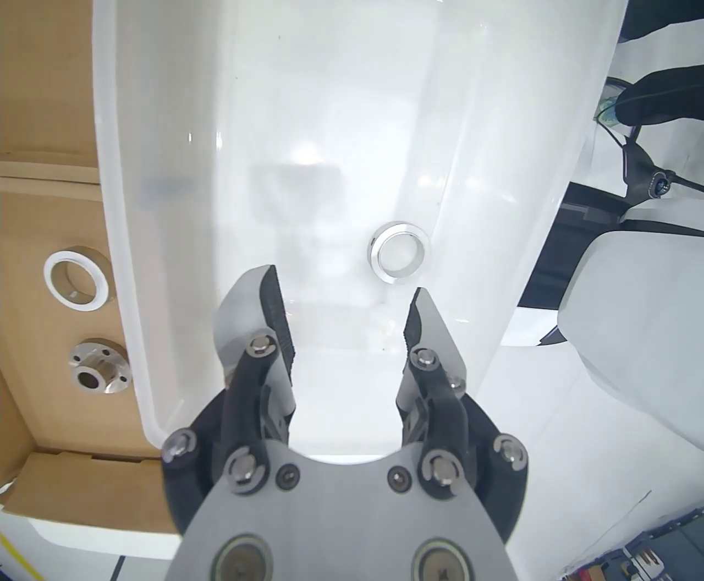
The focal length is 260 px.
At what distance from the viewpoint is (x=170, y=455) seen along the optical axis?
0.067 m

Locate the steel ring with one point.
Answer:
(373,259)

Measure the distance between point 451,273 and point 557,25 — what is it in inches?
7.66

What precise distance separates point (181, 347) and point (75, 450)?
0.265 metres

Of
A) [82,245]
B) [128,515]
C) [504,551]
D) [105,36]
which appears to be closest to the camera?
[504,551]

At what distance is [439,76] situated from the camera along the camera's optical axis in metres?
0.172

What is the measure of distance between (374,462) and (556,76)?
0.623 feet

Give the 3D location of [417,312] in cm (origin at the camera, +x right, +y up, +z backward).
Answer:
(3.2, -0.8, -11.3)

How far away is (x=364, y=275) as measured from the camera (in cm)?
22.4

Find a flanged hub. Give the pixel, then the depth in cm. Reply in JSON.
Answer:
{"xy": [111, 379], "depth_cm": 22.1}

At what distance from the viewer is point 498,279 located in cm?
15.3

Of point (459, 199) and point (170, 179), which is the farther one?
point (459, 199)

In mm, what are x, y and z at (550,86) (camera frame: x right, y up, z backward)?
(107, 106, -124)

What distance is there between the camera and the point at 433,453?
2.38 inches

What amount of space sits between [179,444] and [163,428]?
0.114m

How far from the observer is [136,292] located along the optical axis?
116mm

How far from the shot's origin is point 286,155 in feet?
0.594

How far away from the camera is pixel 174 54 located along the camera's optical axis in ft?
0.383

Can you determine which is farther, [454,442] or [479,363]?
[479,363]

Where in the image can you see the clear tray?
(106, 164)
